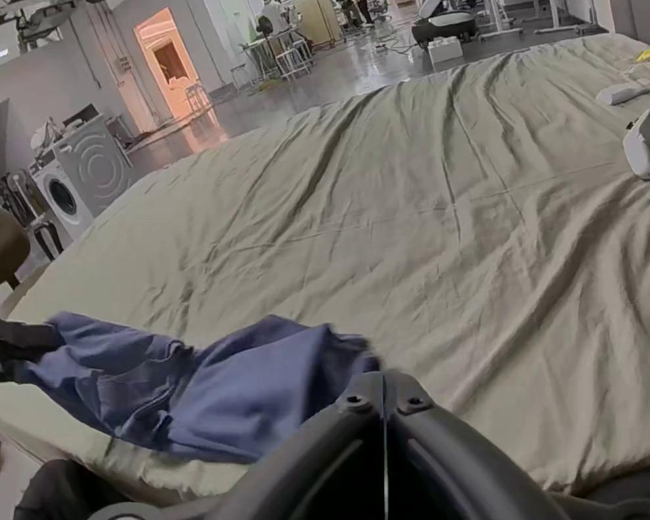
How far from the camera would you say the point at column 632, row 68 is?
54.4 centimeters.
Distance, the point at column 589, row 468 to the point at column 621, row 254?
Just about 21.9 centimeters.
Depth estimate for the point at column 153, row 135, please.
Close to 662.6 centimeters.
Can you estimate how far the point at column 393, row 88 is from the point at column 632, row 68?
Approximately 67.5 centimeters.
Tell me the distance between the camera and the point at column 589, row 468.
Roughly 18.8 centimeters from the viewpoint.
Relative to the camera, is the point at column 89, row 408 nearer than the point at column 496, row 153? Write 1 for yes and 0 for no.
1
